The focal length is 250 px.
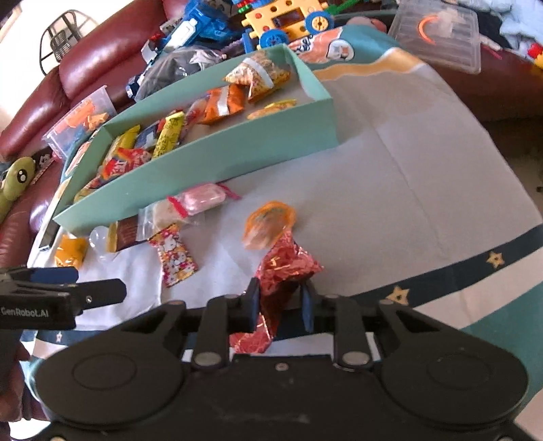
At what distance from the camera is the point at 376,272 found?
16.6cm

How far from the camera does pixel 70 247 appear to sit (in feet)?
0.814

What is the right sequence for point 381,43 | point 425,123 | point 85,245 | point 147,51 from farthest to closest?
point 147,51, point 381,43, point 85,245, point 425,123

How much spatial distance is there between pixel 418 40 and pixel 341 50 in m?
0.347

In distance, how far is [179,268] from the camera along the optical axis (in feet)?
0.681

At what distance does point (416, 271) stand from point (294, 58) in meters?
0.317

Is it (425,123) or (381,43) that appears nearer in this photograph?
(425,123)

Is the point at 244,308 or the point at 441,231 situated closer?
the point at 244,308

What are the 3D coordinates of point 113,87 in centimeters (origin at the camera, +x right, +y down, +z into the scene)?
(-75.2, -61.6, 82.4)

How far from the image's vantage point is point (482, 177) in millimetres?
184

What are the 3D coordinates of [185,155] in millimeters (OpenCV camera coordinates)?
(-90, -65, 221)

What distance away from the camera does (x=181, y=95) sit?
37.4cm

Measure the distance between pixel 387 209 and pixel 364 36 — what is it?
1.205 feet

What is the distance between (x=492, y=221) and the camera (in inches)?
6.28

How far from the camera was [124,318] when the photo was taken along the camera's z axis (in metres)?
0.194

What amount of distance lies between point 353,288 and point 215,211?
14.6 cm

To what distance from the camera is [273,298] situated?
131mm
